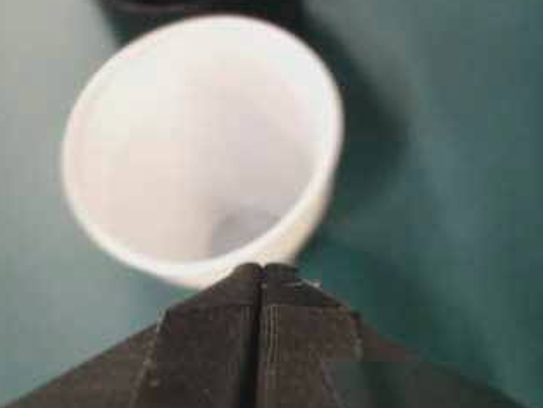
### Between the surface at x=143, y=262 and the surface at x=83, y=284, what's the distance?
Roughly 86 mm.

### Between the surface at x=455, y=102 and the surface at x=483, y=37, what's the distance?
Roughly 29 mm.

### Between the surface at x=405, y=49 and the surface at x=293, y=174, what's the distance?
Roughly 73 mm.

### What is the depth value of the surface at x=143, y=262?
Roughly 293 mm.

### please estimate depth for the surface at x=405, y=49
Roughly 394 mm.

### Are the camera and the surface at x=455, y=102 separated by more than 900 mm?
No.

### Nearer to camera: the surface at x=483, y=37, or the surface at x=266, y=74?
The surface at x=266, y=74.

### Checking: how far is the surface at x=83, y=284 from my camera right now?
Roughly 372 mm.

